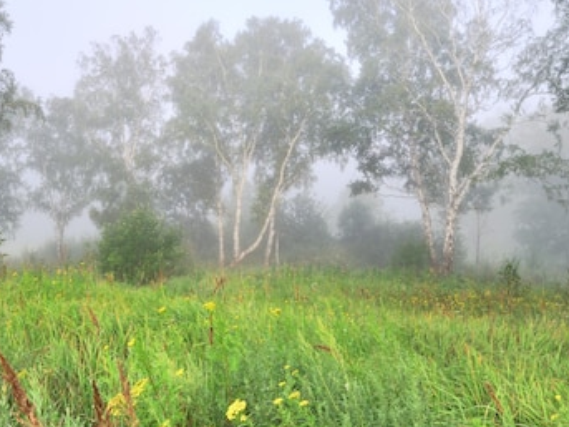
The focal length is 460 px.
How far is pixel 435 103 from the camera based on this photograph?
19.7 meters

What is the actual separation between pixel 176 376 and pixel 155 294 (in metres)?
4.12

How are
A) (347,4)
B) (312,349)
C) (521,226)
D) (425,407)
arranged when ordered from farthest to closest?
(521,226)
(347,4)
(312,349)
(425,407)

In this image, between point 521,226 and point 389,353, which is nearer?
point 389,353

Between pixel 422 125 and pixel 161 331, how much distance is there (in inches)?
779

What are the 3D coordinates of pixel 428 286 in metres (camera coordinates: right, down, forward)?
(3.95, 2.01, 12.64)

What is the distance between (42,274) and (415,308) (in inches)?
244

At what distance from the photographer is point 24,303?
5219 millimetres

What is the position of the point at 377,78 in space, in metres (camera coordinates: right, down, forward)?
(4.37, -6.31, 21.99)

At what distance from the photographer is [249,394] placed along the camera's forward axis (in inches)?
101

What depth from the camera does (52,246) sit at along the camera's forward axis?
3781 cm

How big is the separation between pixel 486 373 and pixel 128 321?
3332 millimetres

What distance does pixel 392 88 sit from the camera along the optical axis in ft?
65.5

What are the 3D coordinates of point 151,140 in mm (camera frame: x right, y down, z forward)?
(-8806, -4804, 30758)

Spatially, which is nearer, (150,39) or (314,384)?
(314,384)

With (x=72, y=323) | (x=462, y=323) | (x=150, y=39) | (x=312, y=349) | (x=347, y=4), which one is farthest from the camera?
(x=150, y=39)

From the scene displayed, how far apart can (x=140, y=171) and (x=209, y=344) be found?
2856 centimetres

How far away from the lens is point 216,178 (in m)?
30.1

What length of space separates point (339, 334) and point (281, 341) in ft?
2.36

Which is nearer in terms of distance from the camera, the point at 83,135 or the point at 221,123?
the point at 221,123

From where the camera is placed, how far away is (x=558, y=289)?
1121cm

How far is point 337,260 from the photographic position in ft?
97.0

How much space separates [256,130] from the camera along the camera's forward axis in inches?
1025
